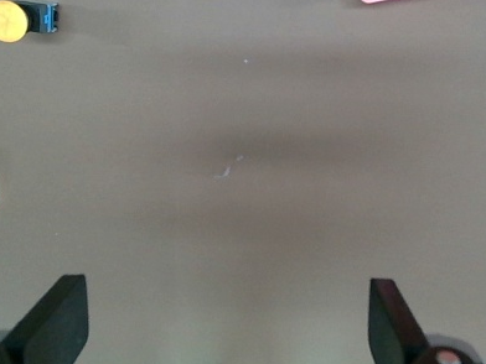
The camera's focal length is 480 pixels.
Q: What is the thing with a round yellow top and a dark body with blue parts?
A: It looks like a push button with a yellow cap.
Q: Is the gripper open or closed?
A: The gripper is open, with its two fingers spread wide apart.
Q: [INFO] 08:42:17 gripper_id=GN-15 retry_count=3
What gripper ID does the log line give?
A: The log line gives the gripper ID as GN-15.
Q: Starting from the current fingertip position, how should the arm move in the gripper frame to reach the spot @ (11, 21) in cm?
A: Estimate: 22.4 cm to the left, 11.5 cm up and 30.1 cm forward.
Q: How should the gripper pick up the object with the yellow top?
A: Move over until the whole object is between the fingers, then close gently on the sides of its dark body.
